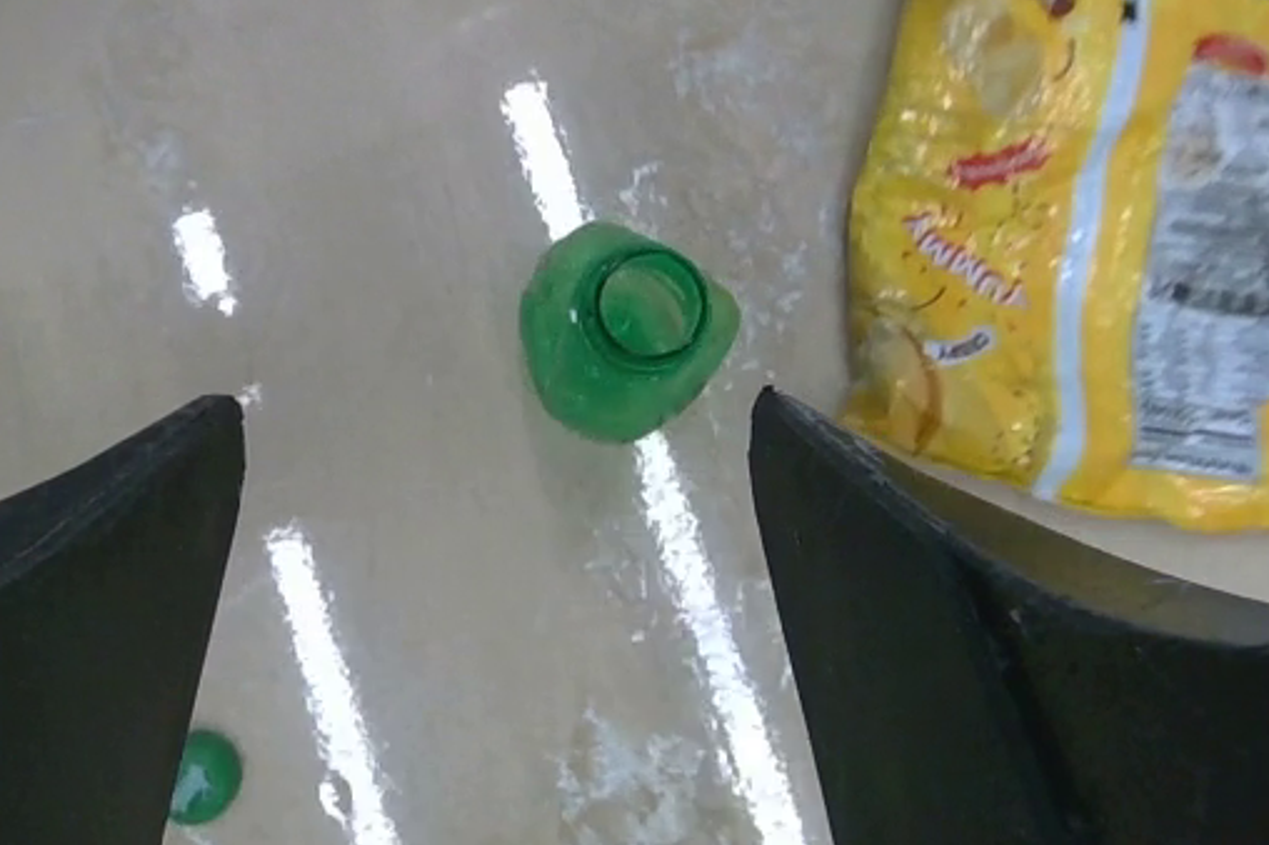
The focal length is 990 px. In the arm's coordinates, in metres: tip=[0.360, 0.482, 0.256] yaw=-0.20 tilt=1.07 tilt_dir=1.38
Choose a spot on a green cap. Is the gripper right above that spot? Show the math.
Green cap: pixel (213, 766)
Where the gripper would land: (507, 459)
Gap right in the image ~ -0.104 m
Gap up in the image ~ -0.109 m
Image right, in the arm's axes = (cos(yaw), sin(yaw)) = (cos(-0.20), sin(-0.20)) = (0.980, -0.199)
Image up, in the arm's axes = (-sin(yaw), cos(yaw)) = (0.199, 0.980)
Move = gap right * image right + gap up * image up = -0.104 * (0.980, -0.199) + (-0.109) * (0.199, 0.980) = (-0.124, -0.086) m
Target = tip + move = (0.360, 0.482) + (-0.124, -0.086) = (0.236, 0.396) m
Length of the move = sqrt((-0.124)**2 + (-0.086)**2) = 0.151 m
Lined up (within 0.02 m)? 0.151 >= 0.02, so no
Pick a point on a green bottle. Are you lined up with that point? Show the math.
Green bottle: pixel (628, 328)
Where the gripper would land: (507, 459)
Gap right in the image ~ 0.029 m
Gap up in the image ~ 0.024 m
Image right, in the arm's axes = (cos(yaw), sin(yaw)) = (cos(-0.20), sin(-0.20)) = (0.980, -0.199)
Image up, in the arm's axes = (-sin(yaw), cos(yaw)) = (0.199, 0.980)
Move = gap right * image right + gap up * image up = 0.029 * (0.980, -0.199) + 0.024 * (0.199, 0.980) = (0.033, 0.018) m
Target = tip + move = (0.360, 0.482) + (0.033, 0.018) = (0.393, 0.500) m
Length of the move = sqrt(0.033**2 + 0.018**2) = 0.038 m
Lined up (within 0.02 m)? 0.038 >= 0.02, so no
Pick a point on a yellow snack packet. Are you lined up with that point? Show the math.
Yellow snack packet: pixel (1067, 211)
Where the gripper would land: (507, 459)
Gap right in the image ~ 0.201 m
Gap up in the image ~ 0.087 m
Image right, in the arm's axes = (cos(yaw), sin(yaw)) = (cos(-0.20), sin(-0.20)) = (0.980, -0.199)
Image up, in the arm's axes = (-sin(yaw), cos(yaw)) = (0.199, 0.980)
Move = gap right * image right + gap up * image up = 0.201 * (0.980, -0.199) + 0.087 * (0.199, 0.980) = (0.214, 0.045) m
Target = tip + move = (0.360, 0.482) + (0.214, 0.045) = (0.574, 0.527) m
Length of the move = sqrt(0.214**2 + 0.045**2) = 0.219 m
Lined up (within 0.02 m)? 0.219 >= 0.02, so no
